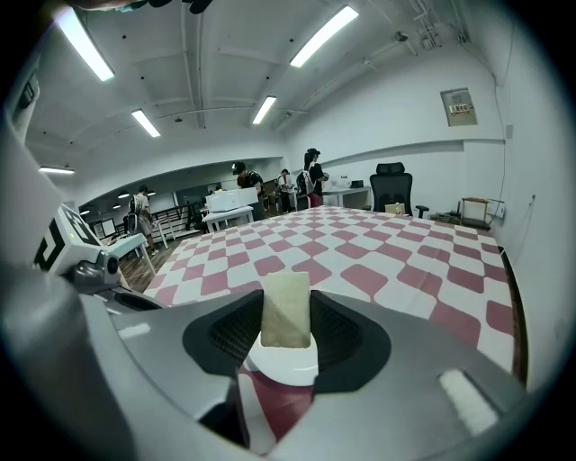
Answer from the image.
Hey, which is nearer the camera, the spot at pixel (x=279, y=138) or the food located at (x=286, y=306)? the food located at (x=286, y=306)
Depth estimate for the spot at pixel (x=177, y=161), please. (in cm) 334.2 cm
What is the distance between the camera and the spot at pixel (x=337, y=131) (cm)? 275.2 cm
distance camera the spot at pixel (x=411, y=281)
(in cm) 19.1 cm
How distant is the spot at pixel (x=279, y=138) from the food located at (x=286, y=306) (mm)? 5643 mm
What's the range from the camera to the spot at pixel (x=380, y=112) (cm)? 175.9 cm
